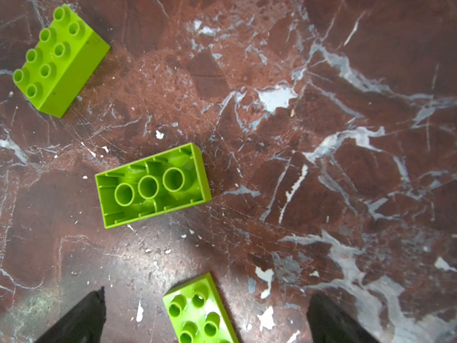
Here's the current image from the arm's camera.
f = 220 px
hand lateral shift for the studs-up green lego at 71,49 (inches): left 3.4
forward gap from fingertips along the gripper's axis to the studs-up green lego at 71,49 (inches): 4.2
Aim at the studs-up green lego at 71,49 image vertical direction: up
